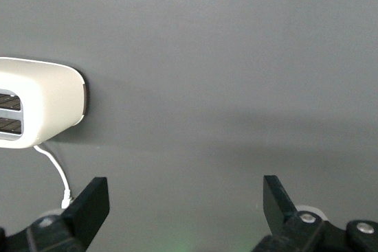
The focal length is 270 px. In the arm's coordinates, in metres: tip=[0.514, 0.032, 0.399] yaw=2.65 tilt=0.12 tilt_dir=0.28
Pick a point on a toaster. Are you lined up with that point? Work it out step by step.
Toaster: at (30, 100)
Where the gripper would land: (215, 89)
Error right in the image ≈ -0.293 m
Error up in the image ≈ 0.010 m (measured parallel to the ground, though from here the point appears below the landing spot)
Image right, in the arm's axes = (cos(yaw), sin(yaw)) = (cos(2.65), sin(2.65)) = (-0.882, 0.472)
Image up, in the arm's axes = (-sin(yaw), cos(yaw)) = (-0.472, -0.882)
Move = error right * image right + error up * image up = -0.293 * (-0.882, 0.472) + 0.010 * (-0.472, -0.882) = (0.254, -0.147) m
Target = tip + move = (0.514, 0.032) + (0.254, -0.147) = (0.768, -0.115) m
Distance to move = sqrt(0.254^2 + (-0.147)^2) = 0.293 m
Lined up (within 0.02 m)? 0.293 >= 0.02, so no
